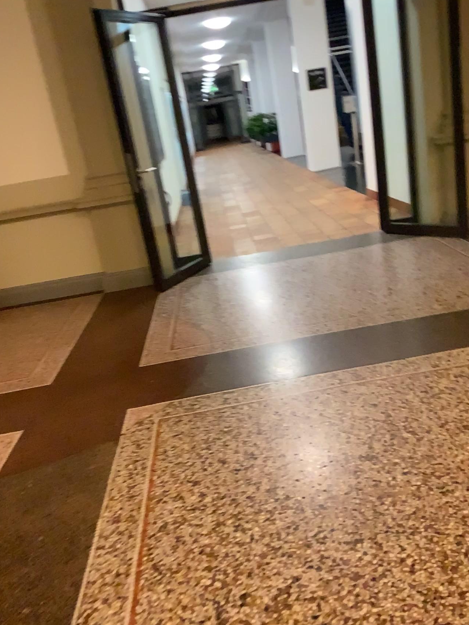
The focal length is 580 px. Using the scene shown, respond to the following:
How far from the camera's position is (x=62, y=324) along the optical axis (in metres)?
4.74

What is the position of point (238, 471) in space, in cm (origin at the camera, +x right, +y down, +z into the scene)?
(2, 64, 237)

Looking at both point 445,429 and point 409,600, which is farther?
point 445,429

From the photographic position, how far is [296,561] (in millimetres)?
1840

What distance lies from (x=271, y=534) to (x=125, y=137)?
12.3 feet

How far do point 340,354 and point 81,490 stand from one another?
1523 mm

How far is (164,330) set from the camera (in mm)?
4118

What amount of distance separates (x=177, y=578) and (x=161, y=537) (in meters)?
0.22

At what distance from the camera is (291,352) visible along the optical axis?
336 cm

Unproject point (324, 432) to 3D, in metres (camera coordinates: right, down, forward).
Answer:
(0.39, 0.52, 2.52)

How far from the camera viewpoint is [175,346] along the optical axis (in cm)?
377

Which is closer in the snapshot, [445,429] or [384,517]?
[384,517]

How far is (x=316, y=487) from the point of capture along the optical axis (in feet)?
7.14

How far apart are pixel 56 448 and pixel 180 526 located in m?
0.96

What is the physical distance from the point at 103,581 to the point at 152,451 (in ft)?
2.44

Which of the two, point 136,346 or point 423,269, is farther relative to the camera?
point 423,269

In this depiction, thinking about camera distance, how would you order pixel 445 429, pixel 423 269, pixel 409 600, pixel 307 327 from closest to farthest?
pixel 409 600 → pixel 445 429 → pixel 307 327 → pixel 423 269

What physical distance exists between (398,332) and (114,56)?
3.21m

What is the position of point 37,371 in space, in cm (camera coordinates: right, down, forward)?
(-128, 38, 382)

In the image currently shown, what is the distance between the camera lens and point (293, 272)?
16.0 feet

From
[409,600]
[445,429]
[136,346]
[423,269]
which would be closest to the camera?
[409,600]

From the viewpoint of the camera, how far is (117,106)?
4.77 m

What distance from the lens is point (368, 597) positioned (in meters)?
1.66
